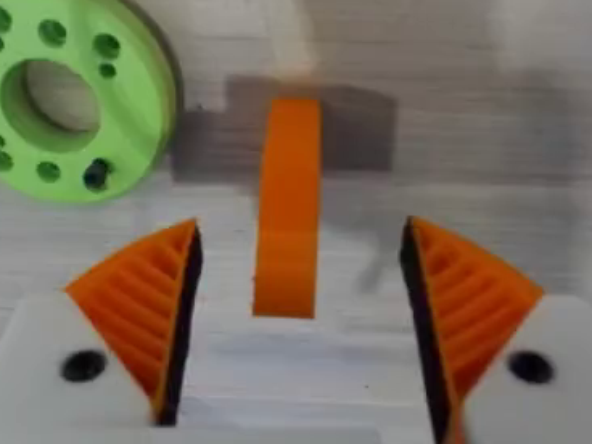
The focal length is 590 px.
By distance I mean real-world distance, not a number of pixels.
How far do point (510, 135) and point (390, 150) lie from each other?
4.9cm

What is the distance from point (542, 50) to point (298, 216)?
0.117 m

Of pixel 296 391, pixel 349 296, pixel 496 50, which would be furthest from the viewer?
pixel 296 391

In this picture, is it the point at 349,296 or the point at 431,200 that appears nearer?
the point at 431,200

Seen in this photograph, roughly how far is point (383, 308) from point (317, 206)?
0.400ft

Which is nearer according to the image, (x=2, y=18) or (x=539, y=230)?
(x=2, y=18)

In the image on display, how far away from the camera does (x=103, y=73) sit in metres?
0.212

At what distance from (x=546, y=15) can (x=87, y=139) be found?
0.180 metres

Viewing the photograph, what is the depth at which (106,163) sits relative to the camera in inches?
9.08

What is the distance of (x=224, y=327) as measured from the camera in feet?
0.994

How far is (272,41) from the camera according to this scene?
22.2cm

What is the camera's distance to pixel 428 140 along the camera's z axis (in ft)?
0.796

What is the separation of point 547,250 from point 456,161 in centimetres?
6.5

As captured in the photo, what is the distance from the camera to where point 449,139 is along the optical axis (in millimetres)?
242

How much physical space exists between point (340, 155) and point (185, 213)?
7.5cm

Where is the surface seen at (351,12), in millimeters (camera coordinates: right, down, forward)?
(20, -77, 215)

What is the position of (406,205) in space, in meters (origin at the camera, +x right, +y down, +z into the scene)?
(0.049, -0.007, 0.259)

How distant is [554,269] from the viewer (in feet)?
0.905

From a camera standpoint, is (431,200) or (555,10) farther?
(431,200)

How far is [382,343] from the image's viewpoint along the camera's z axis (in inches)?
12.02

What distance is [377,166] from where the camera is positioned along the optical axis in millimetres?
250

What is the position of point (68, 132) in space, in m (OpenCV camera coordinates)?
(-0.094, -0.037, 0.242)

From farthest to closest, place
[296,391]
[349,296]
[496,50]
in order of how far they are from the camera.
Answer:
[296,391]
[349,296]
[496,50]
